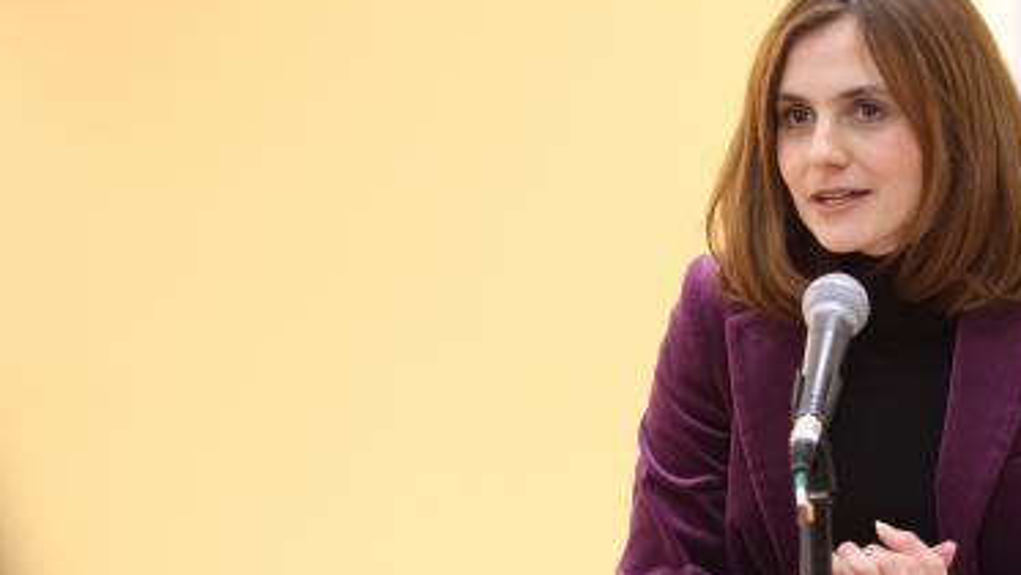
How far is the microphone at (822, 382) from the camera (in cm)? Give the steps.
Opposite edges: (834, 272), (814, 498)
Actual size across the line of sight ≈ 15.3 cm
Size in the image = √((834 − 814)² + (498 − 272)²) = 227 px
Focal length ≈ 9880 px
Distance from the camera = focal length × actual size ÷ size in the image = 9880 × 15.3 ÷ 227 = 665.9 cm
